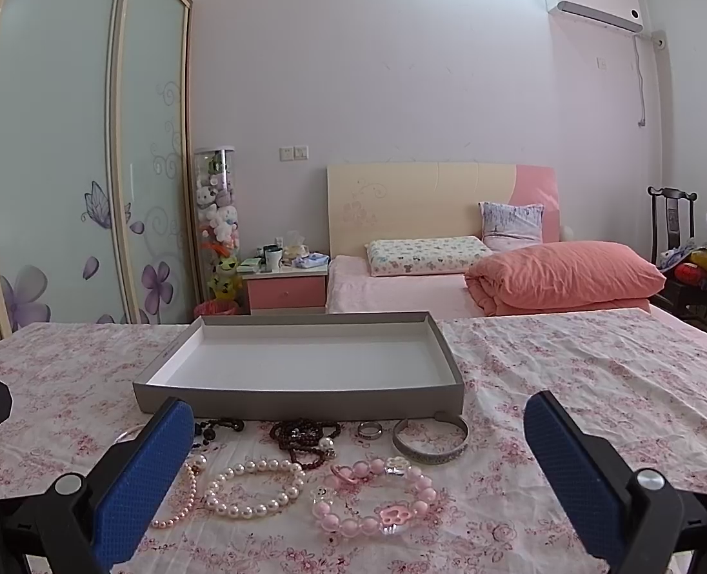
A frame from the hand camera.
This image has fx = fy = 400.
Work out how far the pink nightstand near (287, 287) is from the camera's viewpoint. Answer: About 2.14 m.
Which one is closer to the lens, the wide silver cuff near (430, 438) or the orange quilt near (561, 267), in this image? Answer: The wide silver cuff.
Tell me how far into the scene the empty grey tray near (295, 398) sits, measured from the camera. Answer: About 0.34 m.
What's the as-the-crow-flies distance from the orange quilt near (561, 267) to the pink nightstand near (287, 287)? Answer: About 1.40 m.
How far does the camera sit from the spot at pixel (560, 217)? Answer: About 2.33 m.
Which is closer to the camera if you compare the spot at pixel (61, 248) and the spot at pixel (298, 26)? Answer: The spot at pixel (61, 248).
